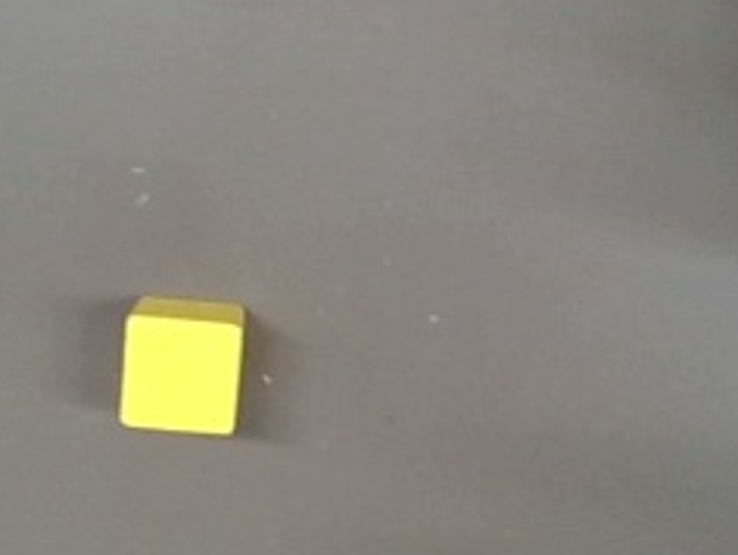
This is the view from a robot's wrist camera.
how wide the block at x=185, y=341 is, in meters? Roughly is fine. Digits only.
0.05
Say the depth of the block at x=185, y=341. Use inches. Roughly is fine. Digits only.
20
